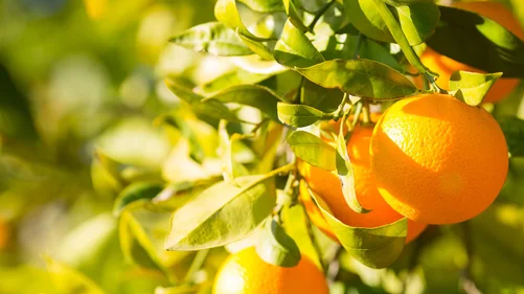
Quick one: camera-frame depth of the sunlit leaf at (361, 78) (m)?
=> 0.576 m.
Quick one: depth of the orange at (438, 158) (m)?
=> 0.571 m.
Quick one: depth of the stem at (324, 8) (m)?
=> 0.637 m.
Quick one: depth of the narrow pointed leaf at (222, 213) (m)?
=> 0.622 m.
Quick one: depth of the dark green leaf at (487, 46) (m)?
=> 0.633 m.
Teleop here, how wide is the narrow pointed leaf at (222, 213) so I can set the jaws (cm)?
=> 3.4 cm.
